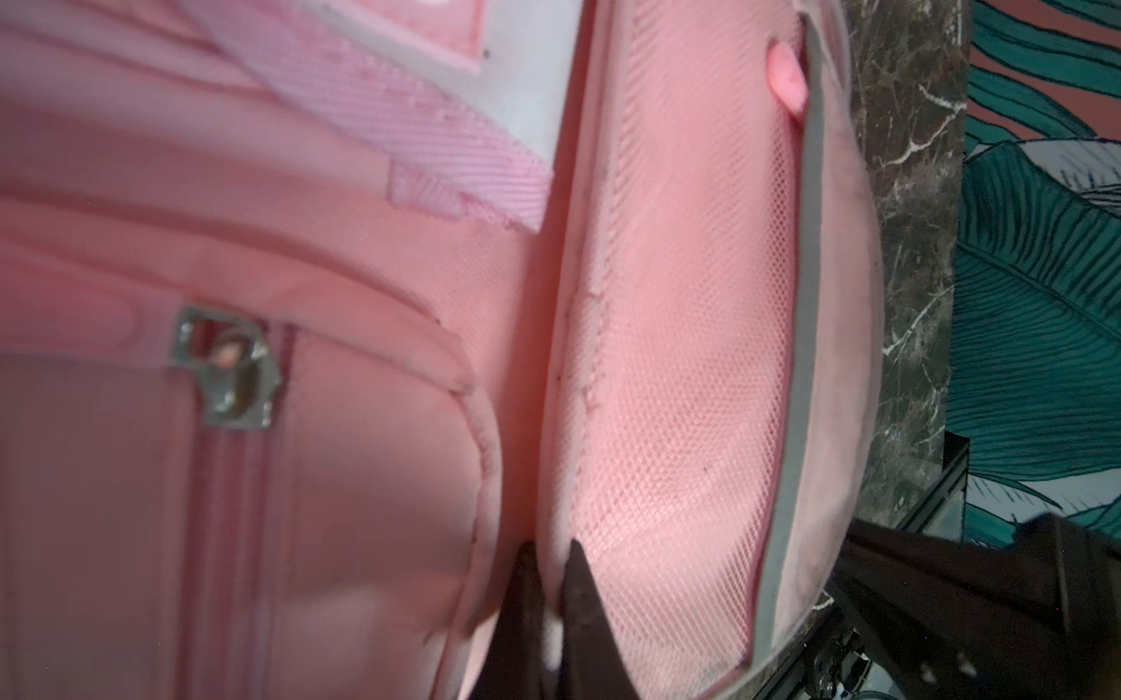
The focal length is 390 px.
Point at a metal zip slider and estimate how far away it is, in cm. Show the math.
Pixel: (219, 346)
Endpoints: (215, 426), (236, 315)
Span in pixels = sqrt((236 - 215)^2 + (426 - 315)^2) = 113 px
True span: about 1.7 cm
Distance = focal length * true span / span in pixels = 390 * 1.7 / 113 = 5.9 cm
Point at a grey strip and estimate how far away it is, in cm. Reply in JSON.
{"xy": [815, 115], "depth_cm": 12.3}
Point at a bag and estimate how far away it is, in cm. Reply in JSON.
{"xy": [441, 273], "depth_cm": 7.3}
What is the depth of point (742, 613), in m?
0.123
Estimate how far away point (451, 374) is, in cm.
7.3
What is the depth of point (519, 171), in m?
0.071
